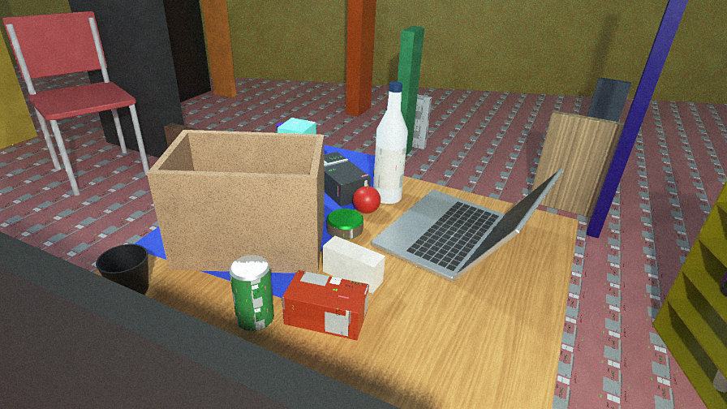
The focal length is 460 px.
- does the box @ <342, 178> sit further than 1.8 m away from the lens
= No.
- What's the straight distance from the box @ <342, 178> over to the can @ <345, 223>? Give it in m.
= 0.161
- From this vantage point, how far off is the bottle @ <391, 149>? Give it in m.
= 1.107
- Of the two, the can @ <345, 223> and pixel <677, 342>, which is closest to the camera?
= can @ <345, 223>
